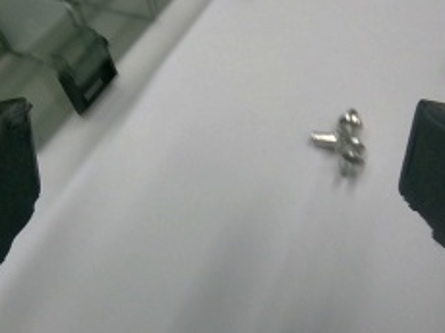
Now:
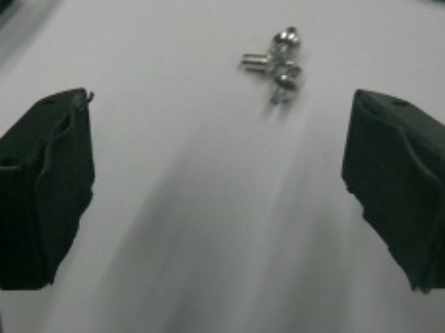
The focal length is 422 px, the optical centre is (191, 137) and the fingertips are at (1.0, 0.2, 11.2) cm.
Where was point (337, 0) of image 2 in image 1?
[390, 86]
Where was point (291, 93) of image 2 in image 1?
[357, 167]
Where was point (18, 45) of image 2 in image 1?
[113, 122]
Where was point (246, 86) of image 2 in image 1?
[317, 159]
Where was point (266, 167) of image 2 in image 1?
[335, 229]
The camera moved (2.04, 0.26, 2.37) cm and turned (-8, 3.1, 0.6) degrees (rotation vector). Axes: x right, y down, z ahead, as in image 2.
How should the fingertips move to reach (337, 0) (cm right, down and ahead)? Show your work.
Same point in image 1: (390, 86)
Lens distortion: small
With the camera's turn undone = (390, 86) rotated by (8, -3.1, -0.6) degrees = (367, 25)
Parallax in x = 367 - 337 = 30 px
Pixels from centre = 367 - 191 = 176 px
Depth = (focal length * move right - pixels from centre * move ahead) / parallax = (422 * 2.04 - 176 * 2.37) / 30 = (860.88 - 417.12) / 30 = 443.76 / 30 = 14.8 cm
Right of the camera = (x - centre x) * depth / focal length = (337 - 191) * 14.8 / 422 = 5.1 cm
Down from the camera = (y - centre y) * depth / focal length = (0 - 137) * 14.8 / 422 = -4.8 cm
From the fingertips = (right, down, depth) - fingertips = (5.1, -4.8, 14.8) - (1.0, 0.2, 11.2) = (4.1, -5.0, 3.6) cm
Would closing now pinch that exact spot? no
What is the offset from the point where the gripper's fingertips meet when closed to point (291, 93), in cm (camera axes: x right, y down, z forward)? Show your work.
Same point in image 1: (357, 167)
Lens distortion: small
With the camera's turn undone = (357, 167) rotated by (8, -3.1, -0.6) degrees = (331, 106)
Parallax in x = 331 - 291 = 40 px
Pixels from centre = 331 - 191 = 140 px
Depth = (focal length * move right - pixels from centre * move ahead) / parallax = (422 * 2.04 - 140 * 2.37) / 40 = (860.88 - 331.8) / 40 = 529.08 / 40 = 13.2 cm
Right of the camera = (x - centre x) * depth / focal length = (291 - 191) * 13.2 / 422 = 3.1 cm
Down from the camera = (y - centre y) * depth / focal length = (93 - 137) * 13.2 / 422 = -1.4 cm
From the fingertips = (right, down, depth) - fingertips = (3.1, -1.4, 13.2) - (1.0, 0.2, 11.2) = (2.1, -1.6, 2.0) cm
Would closing now pinch that exact spot? no
